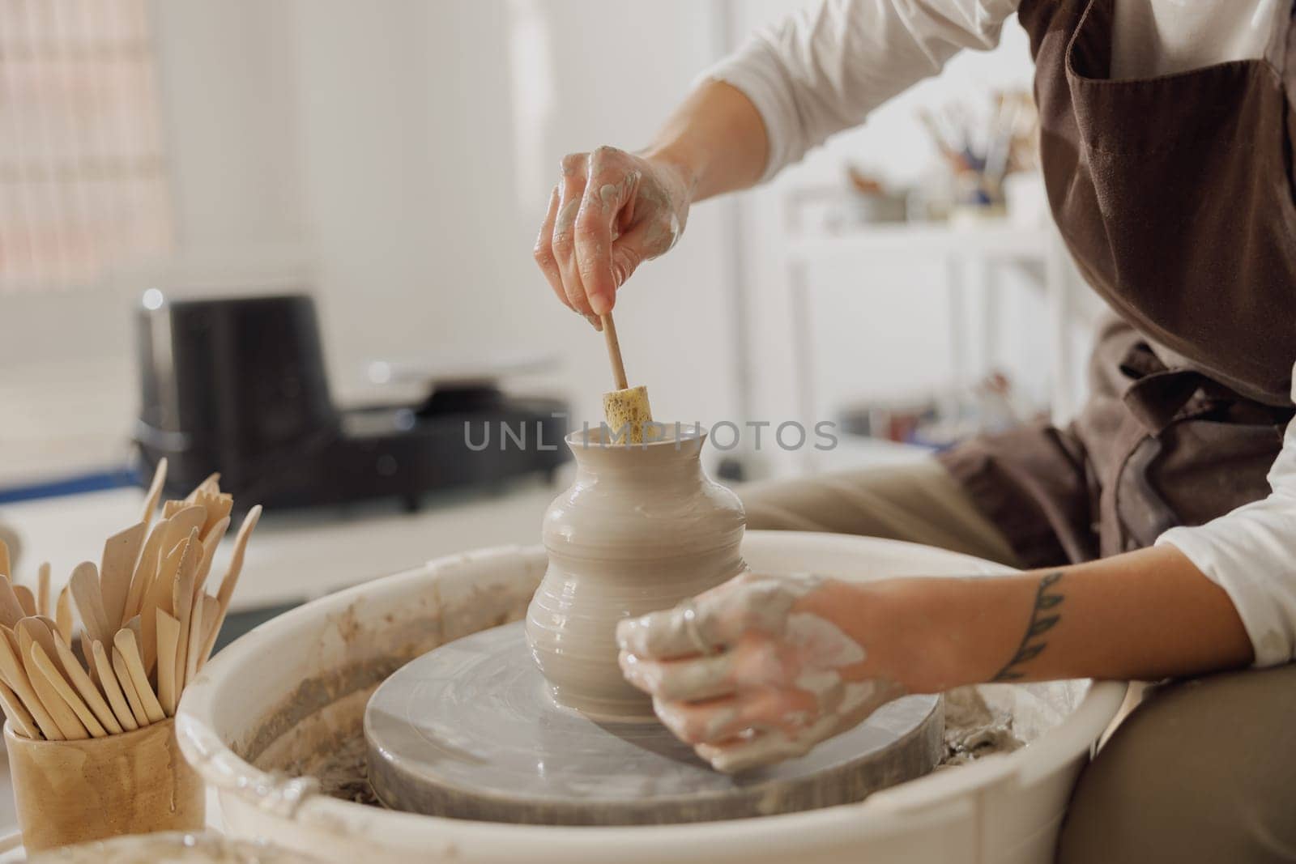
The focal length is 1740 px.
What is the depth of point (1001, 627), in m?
0.798
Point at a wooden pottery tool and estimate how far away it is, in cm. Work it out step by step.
Pixel: (624, 397)
Opposite edges: (607, 313), (633, 443)
Apparent span = √((633 - 607)² + (443 - 313)²) = 133 px
Physical span ≈ 7.1 cm
Distance from the camera = focal length · physical span / apparent span = 1740 · 7.1 / 133 = 92.9 cm
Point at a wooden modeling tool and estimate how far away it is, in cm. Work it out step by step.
Pixel: (230, 582)
Opposite edges: (200, 667), (258, 504)
Apparent span = √((258 - 200)² + (667 - 504)²) = 173 px
Physical span ≈ 9.6 cm
Distance from the camera = focal length · physical span / apparent span = 1740 · 9.6 / 173 = 96.6 cm
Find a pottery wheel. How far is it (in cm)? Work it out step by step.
Pixel: (590, 766)
Opposite edges: (364, 731), (928, 770)
Apparent span = √((928 - 364)² + (770 - 731)²) = 565 px
Physical span ≈ 27.9 cm
Distance from the camera = focal length · physical span / apparent span = 1740 · 27.9 / 565 = 85.9 cm
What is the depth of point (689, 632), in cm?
76.5
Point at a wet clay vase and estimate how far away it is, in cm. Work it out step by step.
Pixel: (625, 559)
Opposite edges: (560, 704), (687, 427)
Apparent span = √((687 - 560)² + (704 - 427)²) = 305 px
Physical span ≈ 15.9 cm
Distance from the camera = focal length · physical span / apparent span = 1740 · 15.9 / 305 = 90.7 cm
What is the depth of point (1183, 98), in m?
0.954
